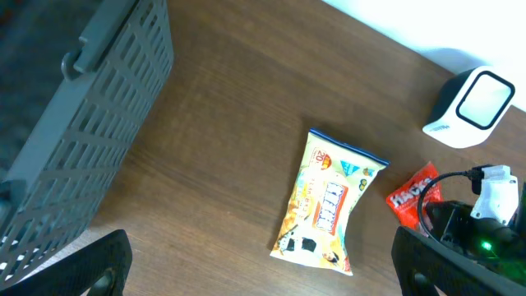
Operator: Sweeping your eyes across from the right edge, would the grey basket at (62, 167) be seen after or before the midpoint? Format: JSON
Robot: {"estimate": "after"}
Operator: Pushing the grey basket at (62, 167) from its right side in the image, would it travel toward the middle or the edge of the photo? Format: JSON
Robot: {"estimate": "the edge"}
